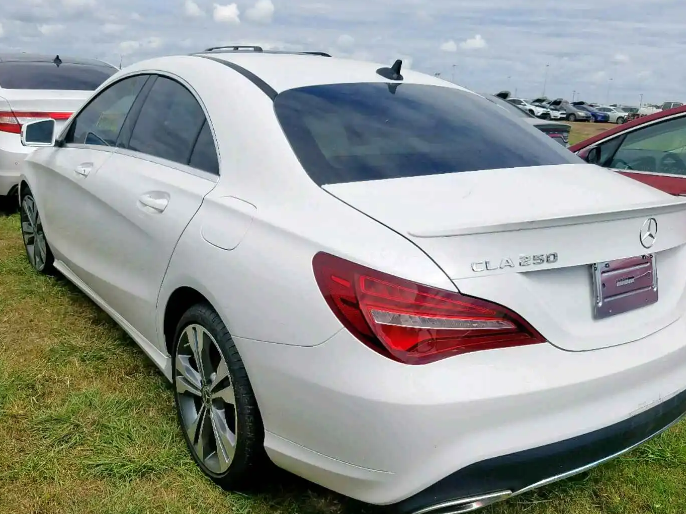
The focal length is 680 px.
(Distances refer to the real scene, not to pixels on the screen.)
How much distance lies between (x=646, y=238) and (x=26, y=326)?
3.36m

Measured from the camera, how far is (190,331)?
8.12ft

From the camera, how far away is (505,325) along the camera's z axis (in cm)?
178

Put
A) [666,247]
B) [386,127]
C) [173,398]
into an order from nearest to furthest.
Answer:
[666,247] < [386,127] < [173,398]

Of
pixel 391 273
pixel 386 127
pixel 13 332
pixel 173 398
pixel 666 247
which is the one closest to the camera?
pixel 391 273

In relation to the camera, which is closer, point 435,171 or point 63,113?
point 435,171

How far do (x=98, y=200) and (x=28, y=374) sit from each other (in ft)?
3.02

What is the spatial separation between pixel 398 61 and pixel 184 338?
1.58m

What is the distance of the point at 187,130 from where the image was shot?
2801 mm

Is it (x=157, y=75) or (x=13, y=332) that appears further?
(x=13, y=332)

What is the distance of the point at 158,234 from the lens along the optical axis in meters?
2.66

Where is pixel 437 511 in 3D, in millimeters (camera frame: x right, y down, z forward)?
(259, 695, 1829)

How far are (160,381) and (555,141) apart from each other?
85.7 inches

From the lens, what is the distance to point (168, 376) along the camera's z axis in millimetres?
2744

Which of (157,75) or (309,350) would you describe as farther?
(157,75)

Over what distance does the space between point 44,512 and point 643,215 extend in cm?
220

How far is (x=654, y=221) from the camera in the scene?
6.81 ft

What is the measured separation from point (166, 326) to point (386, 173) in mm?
1145

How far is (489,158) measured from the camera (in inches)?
96.6

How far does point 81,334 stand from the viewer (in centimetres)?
381

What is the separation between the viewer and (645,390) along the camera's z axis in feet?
6.59

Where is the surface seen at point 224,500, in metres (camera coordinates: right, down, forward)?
(-0.43, 0.87, 2.40)

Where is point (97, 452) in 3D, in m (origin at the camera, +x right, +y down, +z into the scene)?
(-0.98, 0.78, 2.67)
